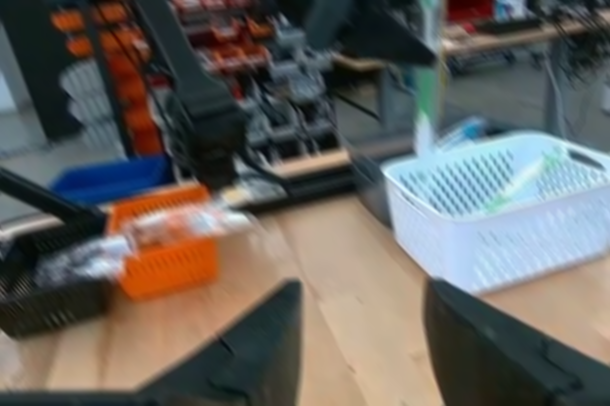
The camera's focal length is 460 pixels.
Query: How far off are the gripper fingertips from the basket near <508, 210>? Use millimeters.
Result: 289mm
